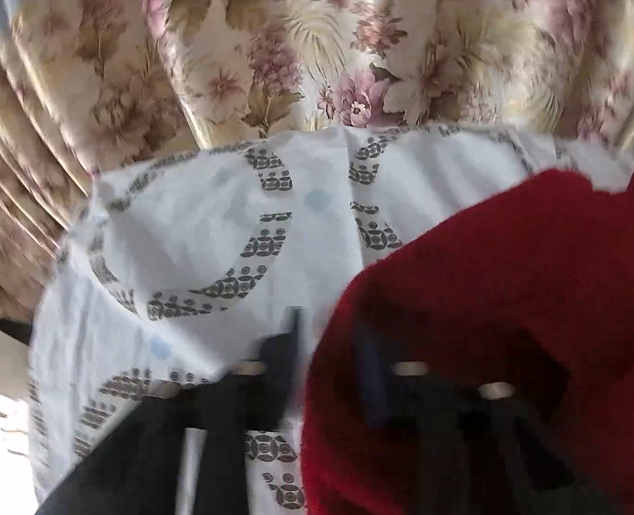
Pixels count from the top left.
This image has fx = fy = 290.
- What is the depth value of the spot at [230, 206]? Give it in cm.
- That's 18.3 cm.
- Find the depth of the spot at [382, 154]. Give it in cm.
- Close to 19.1 cm.
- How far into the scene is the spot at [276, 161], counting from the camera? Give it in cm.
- The camera is 20.1 cm from the spot at [276, 161].
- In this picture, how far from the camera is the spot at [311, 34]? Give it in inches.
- 11.0 in from the camera.
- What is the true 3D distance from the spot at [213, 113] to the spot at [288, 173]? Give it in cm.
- Looks like 22.5 cm.
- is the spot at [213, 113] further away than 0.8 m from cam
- No.
